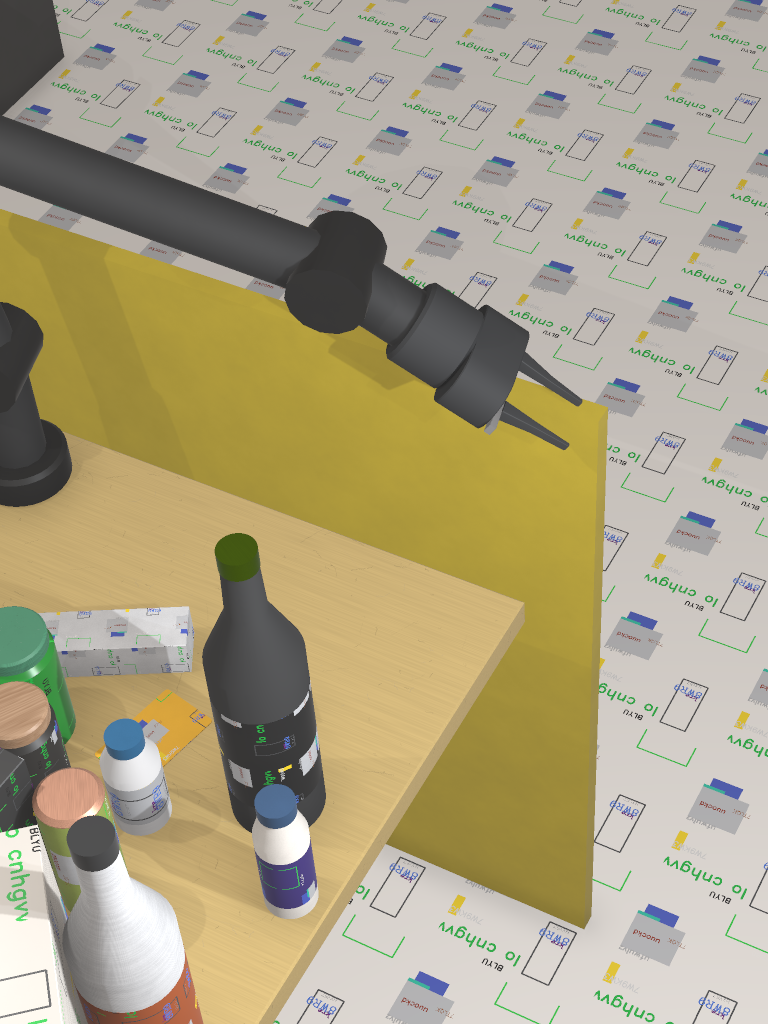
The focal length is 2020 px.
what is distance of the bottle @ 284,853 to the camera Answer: 147 centimetres
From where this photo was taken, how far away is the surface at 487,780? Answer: 221 centimetres
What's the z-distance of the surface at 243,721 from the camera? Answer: 147 centimetres
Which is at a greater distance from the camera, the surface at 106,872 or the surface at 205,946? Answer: The surface at 205,946
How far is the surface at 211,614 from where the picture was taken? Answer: 174 centimetres
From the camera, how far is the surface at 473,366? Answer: 160 centimetres
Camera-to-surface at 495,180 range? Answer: 327 centimetres
